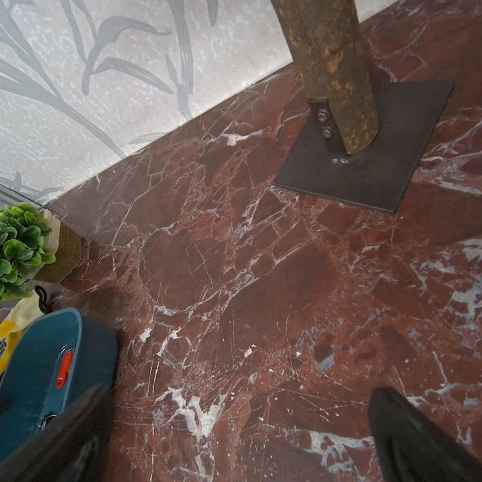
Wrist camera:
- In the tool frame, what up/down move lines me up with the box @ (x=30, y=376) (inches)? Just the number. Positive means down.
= 9.7
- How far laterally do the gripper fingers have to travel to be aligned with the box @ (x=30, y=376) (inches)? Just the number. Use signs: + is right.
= -12.0
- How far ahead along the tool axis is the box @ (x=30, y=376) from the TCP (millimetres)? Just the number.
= 203
